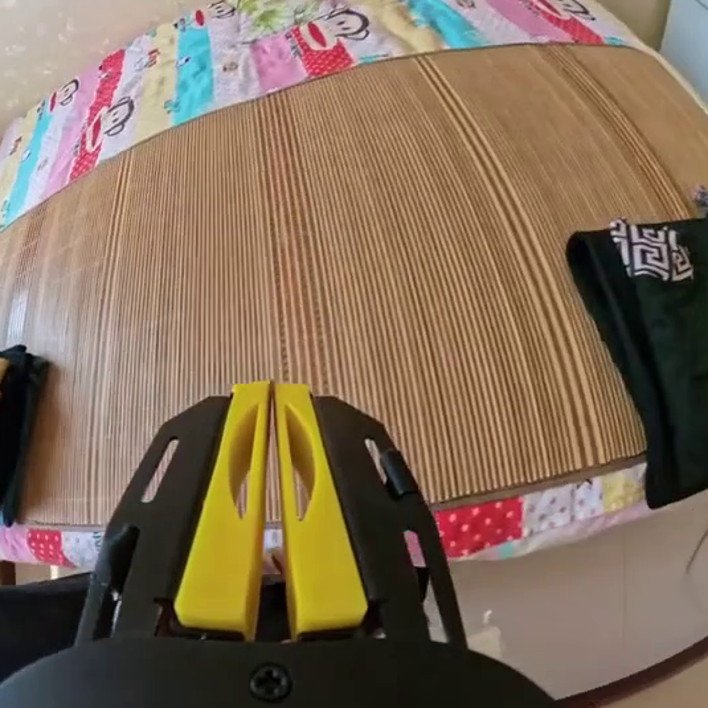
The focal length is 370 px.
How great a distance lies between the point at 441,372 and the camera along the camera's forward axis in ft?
1.45

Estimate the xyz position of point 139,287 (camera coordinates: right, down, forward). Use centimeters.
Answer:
(-35.2, -12.0, 55.0)

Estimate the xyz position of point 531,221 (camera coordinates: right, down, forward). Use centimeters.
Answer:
(25.5, -18.7, 49.2)

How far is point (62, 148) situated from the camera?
0.79 m

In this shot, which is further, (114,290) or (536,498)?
(114,290)

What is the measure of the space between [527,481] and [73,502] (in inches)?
25.25

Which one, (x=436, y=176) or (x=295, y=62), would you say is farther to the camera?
(x=295, y=62)

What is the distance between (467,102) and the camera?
0.58 meters

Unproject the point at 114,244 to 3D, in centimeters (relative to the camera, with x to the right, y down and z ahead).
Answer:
(-44.4, -22.4, 59.9)

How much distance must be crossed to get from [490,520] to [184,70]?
1196mm

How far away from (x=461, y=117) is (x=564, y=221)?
9.90 inches

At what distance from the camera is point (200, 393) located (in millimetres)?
465

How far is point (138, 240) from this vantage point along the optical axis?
58.9 cm

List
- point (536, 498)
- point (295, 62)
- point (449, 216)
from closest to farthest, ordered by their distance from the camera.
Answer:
point (536, 498), point (449, 216), point (295, 62)

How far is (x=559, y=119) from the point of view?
544mm

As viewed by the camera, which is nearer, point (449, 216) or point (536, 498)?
point (536, 498)

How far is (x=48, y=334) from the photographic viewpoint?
22.02 inches

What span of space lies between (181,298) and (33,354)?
0.37 meters

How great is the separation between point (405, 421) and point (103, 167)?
0.87 m

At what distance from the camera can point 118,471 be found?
17.61 inches

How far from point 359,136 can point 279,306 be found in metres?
0.34

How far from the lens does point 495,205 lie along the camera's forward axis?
50.7 cm

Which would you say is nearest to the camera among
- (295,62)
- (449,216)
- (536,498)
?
(536,498)
